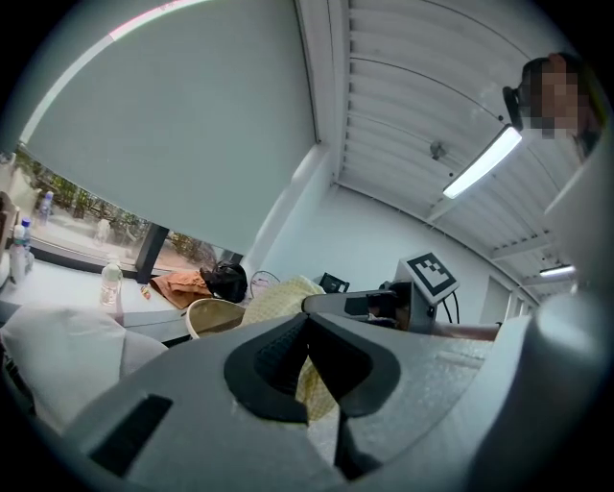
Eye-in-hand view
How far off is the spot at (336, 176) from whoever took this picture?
around 2.62 metres
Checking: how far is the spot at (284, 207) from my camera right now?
around 1.64 metres
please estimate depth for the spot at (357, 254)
around 2.43 metres
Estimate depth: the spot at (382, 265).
around 2.33 metres
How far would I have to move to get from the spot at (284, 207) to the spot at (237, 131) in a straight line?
around 0.96 metres
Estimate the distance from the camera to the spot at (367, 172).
around 2.37 metres
